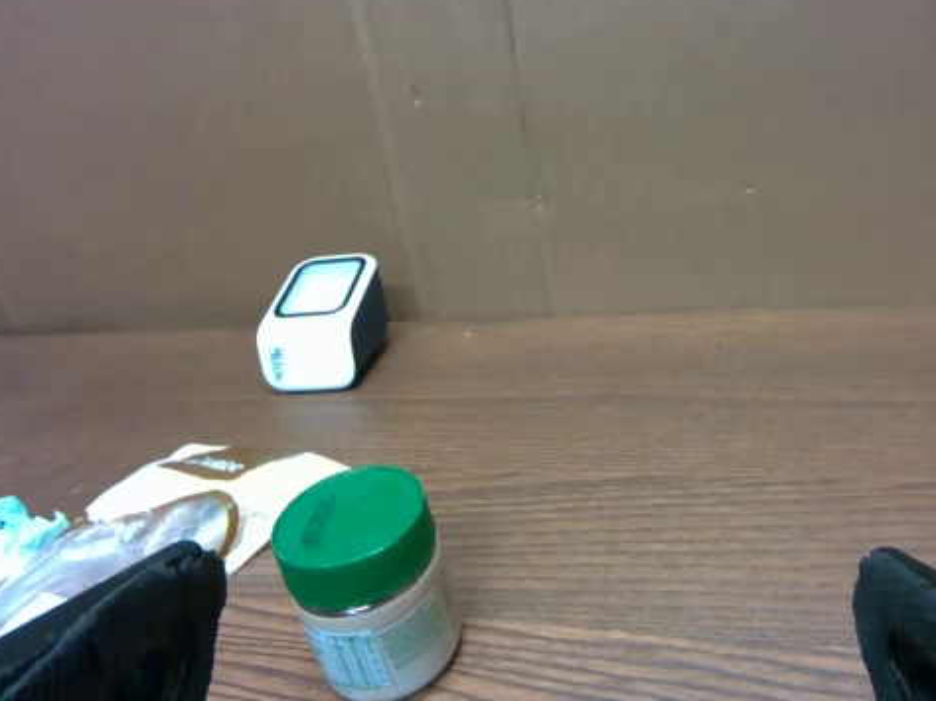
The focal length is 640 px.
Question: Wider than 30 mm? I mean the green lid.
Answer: Yes

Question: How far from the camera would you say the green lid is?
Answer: 263 mm

